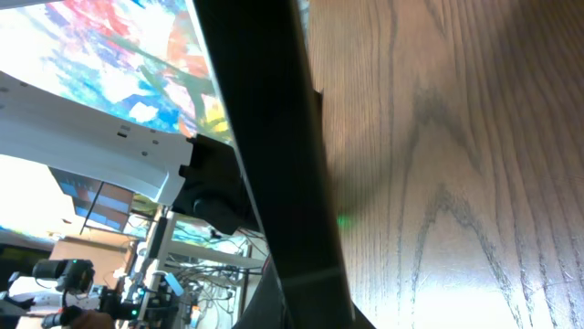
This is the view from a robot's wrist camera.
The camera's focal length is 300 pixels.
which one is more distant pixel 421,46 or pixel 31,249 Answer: pixel 31,249
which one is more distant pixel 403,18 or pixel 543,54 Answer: pixel 403,18
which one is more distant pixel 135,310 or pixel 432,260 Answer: pixel 135,310
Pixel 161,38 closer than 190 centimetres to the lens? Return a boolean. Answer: true
